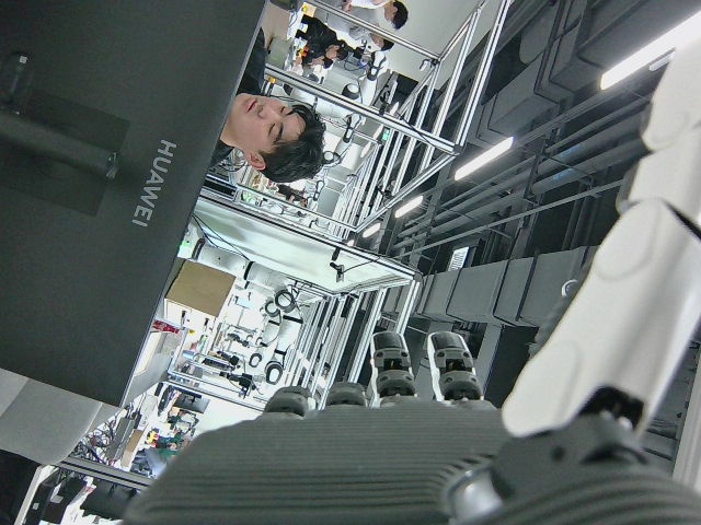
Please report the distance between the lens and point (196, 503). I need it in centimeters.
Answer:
8.9cm
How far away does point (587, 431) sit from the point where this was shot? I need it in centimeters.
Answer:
8.0cm
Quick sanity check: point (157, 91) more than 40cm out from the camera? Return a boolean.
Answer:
true
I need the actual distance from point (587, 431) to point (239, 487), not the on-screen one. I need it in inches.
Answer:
2.4in
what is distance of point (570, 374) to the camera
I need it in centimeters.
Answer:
8.7cm
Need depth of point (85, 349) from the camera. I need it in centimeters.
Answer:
59.4cm
